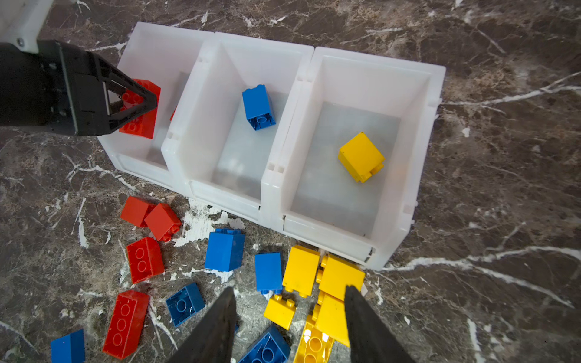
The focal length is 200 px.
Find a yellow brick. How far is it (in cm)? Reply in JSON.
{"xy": [303, 257], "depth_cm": 21.7}
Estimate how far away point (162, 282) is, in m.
0.28
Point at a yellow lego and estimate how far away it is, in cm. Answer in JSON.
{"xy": [279, 313], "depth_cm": 22.7}
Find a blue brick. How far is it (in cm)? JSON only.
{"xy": [184, 303], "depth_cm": 25.4}
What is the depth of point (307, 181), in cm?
26.1
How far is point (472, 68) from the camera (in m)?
0.25
